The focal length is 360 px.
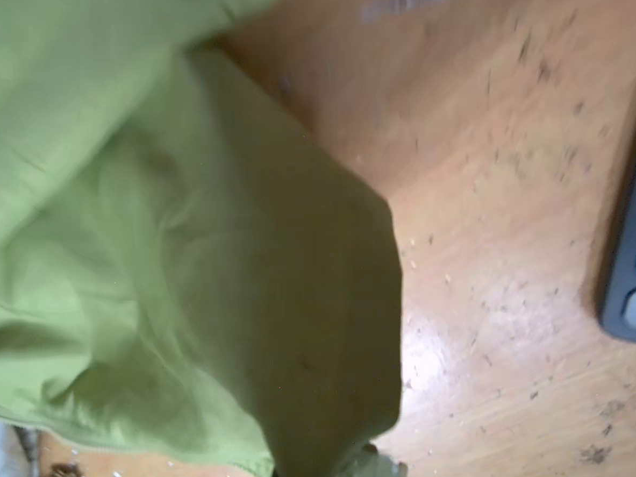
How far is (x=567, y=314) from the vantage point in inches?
7.40

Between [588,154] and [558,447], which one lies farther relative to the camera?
[558,447]

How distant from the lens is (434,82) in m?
0.178

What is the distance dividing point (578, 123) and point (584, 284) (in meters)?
0.072

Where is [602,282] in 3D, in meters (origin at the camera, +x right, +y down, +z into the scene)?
(0.137, 0.020, 0.182)

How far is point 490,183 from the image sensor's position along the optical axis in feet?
0.597

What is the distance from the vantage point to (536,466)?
0.207 m

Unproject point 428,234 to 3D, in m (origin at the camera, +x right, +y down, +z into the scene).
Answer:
(0.057, -0.001, 0.192)

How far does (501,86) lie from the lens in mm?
173

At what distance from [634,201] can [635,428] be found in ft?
0.378

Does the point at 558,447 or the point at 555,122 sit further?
the point at 558,447

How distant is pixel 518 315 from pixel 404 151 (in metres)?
0.099

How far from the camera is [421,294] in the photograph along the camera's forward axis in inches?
7.85

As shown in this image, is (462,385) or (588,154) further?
(462,385)

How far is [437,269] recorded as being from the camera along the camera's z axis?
0.195 m

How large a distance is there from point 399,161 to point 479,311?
0.086m

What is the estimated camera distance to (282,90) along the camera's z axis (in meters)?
0.191

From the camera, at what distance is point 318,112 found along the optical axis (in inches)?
7.48

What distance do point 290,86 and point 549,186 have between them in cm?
13.4

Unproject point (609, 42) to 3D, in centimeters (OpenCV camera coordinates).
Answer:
(12.2, -7.7, 16.3)

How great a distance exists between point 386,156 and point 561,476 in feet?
0.641
